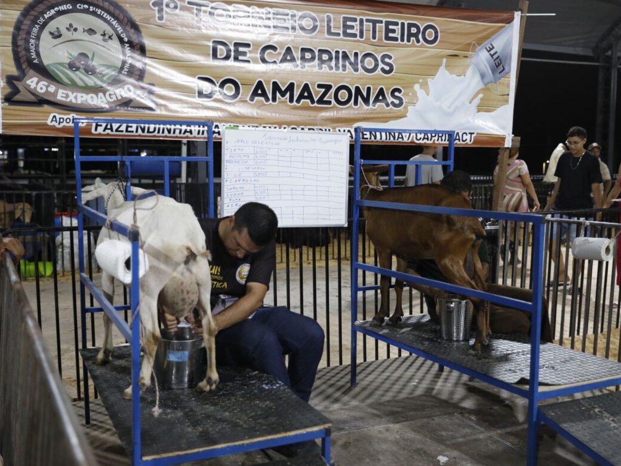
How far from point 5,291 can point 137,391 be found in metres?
1.07

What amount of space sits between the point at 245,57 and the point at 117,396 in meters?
3.01

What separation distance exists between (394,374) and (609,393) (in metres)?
1.90

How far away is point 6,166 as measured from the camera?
1491 cm

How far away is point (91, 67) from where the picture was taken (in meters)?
4.69

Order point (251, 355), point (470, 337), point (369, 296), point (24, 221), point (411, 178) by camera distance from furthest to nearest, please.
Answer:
point (24, 221), point (369, 296), point (411, 178), point (470, 337), point (251, 355)

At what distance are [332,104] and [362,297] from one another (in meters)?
3.34

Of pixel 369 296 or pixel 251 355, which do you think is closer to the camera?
pixel 251 355

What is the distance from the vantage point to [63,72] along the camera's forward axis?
4.60 meters

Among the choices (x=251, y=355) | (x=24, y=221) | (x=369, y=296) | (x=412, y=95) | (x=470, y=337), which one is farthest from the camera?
(x=24, y=221)

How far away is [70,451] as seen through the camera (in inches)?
49.9

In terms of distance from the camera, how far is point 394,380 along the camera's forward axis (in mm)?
5005

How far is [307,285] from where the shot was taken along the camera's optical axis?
29.4 ft

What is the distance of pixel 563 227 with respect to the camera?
8.89 meters

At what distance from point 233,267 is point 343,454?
130cm

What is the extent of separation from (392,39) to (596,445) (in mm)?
3753

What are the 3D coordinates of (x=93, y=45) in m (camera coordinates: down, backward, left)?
(-1.41, -4.69, 1.63)

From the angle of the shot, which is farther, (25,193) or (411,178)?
(25,193)

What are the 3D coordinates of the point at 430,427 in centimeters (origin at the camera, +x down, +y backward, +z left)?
(128, -405, -79)

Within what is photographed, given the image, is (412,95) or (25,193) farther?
(25,193)

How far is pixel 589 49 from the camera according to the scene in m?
18.8

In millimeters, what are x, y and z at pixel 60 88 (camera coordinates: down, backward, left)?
(-1066, -4601, 1838)

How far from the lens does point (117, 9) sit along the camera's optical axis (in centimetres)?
471
